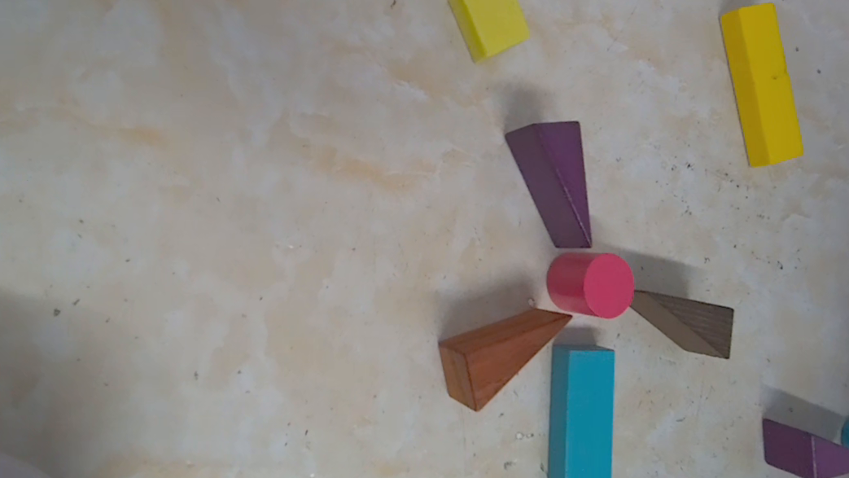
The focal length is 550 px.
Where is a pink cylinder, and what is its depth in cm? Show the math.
Location: (590, 281)
Endpoints: (589, 315), (592, 254)
Apparent size = √((592 - 589)² + (315 - 254)²) = 61 px
Actual size ≈ 2.8 cm
Distance from the camera = focal length × actual size / apparent size = 550 × 2.8 / 61 = 25.2 cm
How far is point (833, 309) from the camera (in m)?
0.36
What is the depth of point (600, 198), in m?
0.30
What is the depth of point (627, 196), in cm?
30.8
